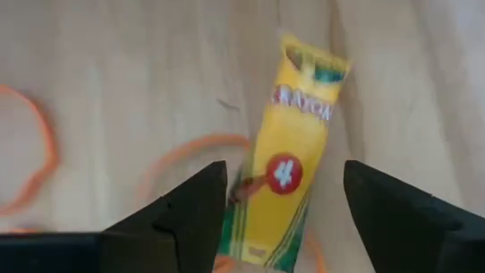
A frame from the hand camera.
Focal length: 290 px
In the end effector's frame, what's the up/down move from the current aim to the yellow-orange packet?

up by 0.8 cm

